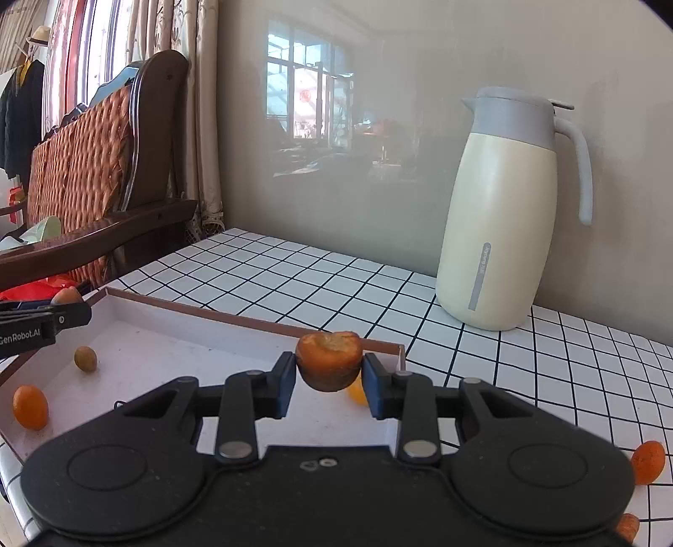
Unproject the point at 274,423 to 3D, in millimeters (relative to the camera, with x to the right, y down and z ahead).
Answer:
(-41, 104, 222)

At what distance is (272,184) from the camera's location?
588 mm

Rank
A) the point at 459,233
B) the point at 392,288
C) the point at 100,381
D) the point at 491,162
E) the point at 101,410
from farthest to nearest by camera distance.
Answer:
the point at 392,288, the point at 459,233, the point at 491,162, the point at 100,381, the point at 101,410

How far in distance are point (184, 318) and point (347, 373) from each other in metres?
0.213

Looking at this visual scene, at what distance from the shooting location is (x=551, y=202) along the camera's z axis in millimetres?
268

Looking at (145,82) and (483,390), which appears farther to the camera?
(145,82)

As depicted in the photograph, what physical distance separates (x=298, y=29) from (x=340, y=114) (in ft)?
0.649

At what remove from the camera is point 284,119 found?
51.8 cm

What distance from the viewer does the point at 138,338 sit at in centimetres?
29.6

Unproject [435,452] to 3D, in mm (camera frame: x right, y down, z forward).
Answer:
(22, 34, 55)

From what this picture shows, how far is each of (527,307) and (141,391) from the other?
424 millimetres

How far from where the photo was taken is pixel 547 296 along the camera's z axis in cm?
39.8

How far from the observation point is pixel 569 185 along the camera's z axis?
32.6cm

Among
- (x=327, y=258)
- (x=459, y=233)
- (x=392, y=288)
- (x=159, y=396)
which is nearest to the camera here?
(x=159, y=396)

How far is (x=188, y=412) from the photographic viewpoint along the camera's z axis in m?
0.073

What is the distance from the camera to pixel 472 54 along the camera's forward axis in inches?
12.68

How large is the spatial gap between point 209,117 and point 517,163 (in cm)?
57.5

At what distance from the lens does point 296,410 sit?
23.4 centimetres

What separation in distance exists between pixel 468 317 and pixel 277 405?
0.992 ft

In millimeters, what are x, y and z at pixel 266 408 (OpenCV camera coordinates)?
(-19, 38, 92)

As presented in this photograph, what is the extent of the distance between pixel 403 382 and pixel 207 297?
0.341 meters

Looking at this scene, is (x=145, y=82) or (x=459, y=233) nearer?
(x=459, y=233)
